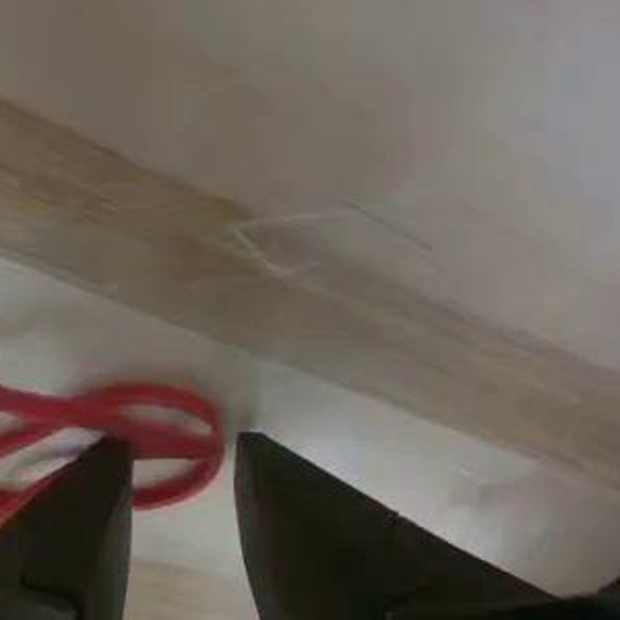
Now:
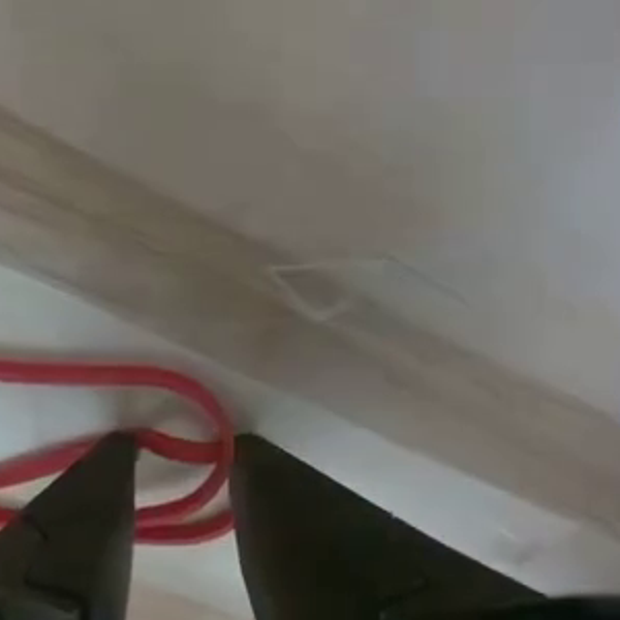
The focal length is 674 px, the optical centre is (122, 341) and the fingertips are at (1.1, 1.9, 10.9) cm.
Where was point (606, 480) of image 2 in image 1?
[569, 417]
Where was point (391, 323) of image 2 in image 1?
[361, 277]
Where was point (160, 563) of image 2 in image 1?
[143, 533]
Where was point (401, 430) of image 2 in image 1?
[371, 383]
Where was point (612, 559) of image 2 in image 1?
[570, 492]
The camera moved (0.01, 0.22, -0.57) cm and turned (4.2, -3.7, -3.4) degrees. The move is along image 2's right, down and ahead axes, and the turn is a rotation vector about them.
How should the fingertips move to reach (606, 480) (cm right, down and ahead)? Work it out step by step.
Same point in image 1: (569, 417)
Lens distortion: small
Without the rotation = (569, 417) rotated by (-4.2, 3.7, 3.4) degrees = (634, 502)
Shift in x = 634 - 606 = 28 px
Pixels from centre = 634 - 122 = 512 px
Depth = (focal length * move right - pixels from centre * move ahead) / shift = (674 * 0.01 - 512 * (-0.57)) / 28 = (6.74 - (-291.84)) / 28 = 298.58 / 28 = 10.7 cm
Right of the camera = (x - centre x) * depth / focal length = (606 - 122) * 10.7 / 674 = 7.7 cm
Down from the camera = (y - centre y) * depth / focal length = (480 - 341) * 10.7 / 674 = 2.2 cm
Offset = (right, down, depth) - fingertips = (7.7, 2.2, 10.7) - (1.1, 1.9, 10.9) = (6.6, 0.3, -0.2) cm
Between the fingers? no
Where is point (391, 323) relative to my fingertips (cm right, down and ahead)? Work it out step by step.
Same point in image 1: (361, 277)
Lens distortion: small
Without the rotation = (361, 277) rotated by (-4.2, 3.7, 3.4) degrees = (412, 341)
Shift in x = 412 - 391 = 21 px
Pixels from centre = 412 - 122 = 290 px
Depth = (focal length * move right - pixels from centre * move ahead) / shift = (674 * 0.01 - 290 * (-0.57)) / 21 = (6.74 - (-165.3)) / 21 = 172.04 / 21 = 8.2 cm
Right of the camera = (x - centre x) * depth / focal length = (391 - 122) * 8.2 / 674 = 3.3 cm
Down from the camera = (y - centre y) * depth / focal length = (323 - 341) * 8.2 / 674 = -0.2 cm
Offset = (right, down, depth) - fingertips = (3.3, -0.2, 8.2) - (1.1, 1.9, 10.9) = (2.2, -2.1, -2.7) cm
Between the fingers? no
